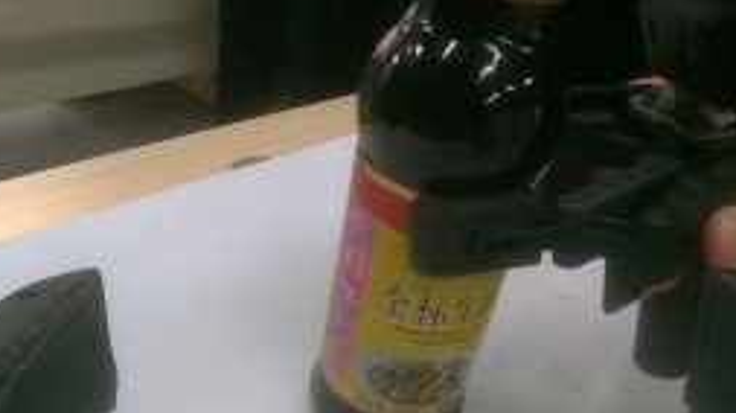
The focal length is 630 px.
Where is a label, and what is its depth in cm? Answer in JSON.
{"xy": [408, 318], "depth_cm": 21.0}
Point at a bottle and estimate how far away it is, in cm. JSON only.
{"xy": [458, 94], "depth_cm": 17.4}
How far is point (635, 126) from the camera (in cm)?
22.0
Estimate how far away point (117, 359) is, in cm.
29.1
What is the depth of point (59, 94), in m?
1.517
